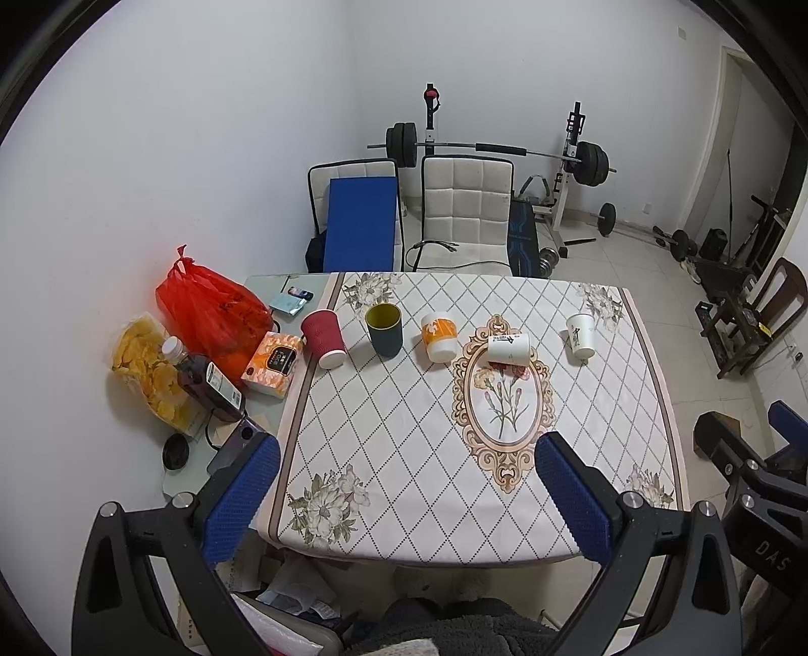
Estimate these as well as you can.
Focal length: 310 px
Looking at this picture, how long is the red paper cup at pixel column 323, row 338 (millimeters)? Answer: Roughly 135 millimeters at its longest.
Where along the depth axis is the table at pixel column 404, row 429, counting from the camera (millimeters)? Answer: Depth: 586 millimeters.
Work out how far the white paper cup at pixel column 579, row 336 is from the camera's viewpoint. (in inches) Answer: It's roughly 24.8 inches from the lens.
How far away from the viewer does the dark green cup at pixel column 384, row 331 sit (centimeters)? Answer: Maybe 61.0 centimeters.
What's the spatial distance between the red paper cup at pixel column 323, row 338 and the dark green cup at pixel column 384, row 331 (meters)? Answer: 0.141 meters or so.
